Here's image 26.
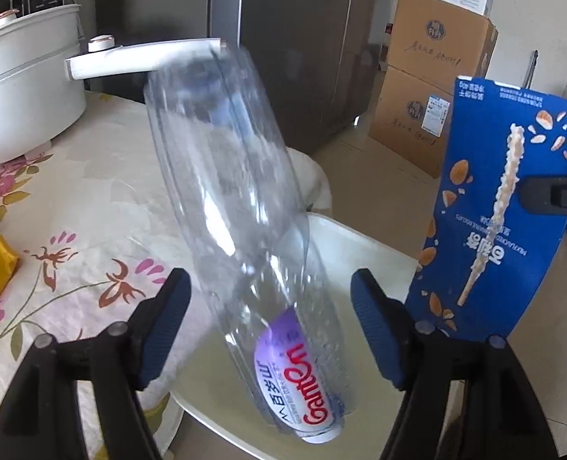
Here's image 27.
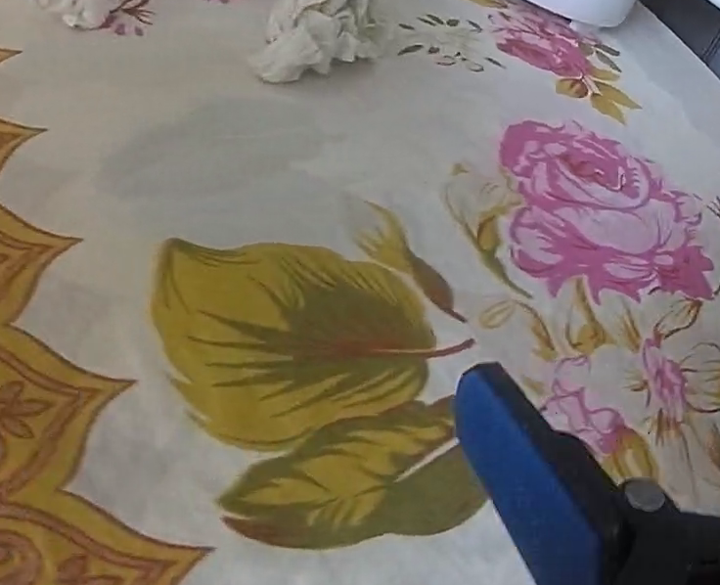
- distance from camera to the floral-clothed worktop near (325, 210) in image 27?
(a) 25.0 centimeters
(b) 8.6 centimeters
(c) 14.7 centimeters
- a
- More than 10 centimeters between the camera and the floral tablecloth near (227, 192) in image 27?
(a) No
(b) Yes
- b
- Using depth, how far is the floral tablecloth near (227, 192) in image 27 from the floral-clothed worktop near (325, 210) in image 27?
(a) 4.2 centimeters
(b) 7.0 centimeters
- a
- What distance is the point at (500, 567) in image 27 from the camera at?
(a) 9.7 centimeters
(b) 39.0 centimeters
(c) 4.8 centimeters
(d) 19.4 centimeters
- d
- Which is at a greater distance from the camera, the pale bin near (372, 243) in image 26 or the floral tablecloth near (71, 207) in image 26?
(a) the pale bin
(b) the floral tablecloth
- a
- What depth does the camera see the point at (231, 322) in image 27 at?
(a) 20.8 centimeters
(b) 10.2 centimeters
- a
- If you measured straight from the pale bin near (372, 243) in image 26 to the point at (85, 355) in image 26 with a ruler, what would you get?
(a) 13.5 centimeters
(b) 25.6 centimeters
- b
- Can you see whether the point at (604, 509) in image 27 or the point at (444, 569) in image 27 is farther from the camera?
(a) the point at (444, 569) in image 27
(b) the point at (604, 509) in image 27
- a
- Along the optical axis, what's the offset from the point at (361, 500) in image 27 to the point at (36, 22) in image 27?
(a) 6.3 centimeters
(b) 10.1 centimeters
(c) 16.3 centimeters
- a
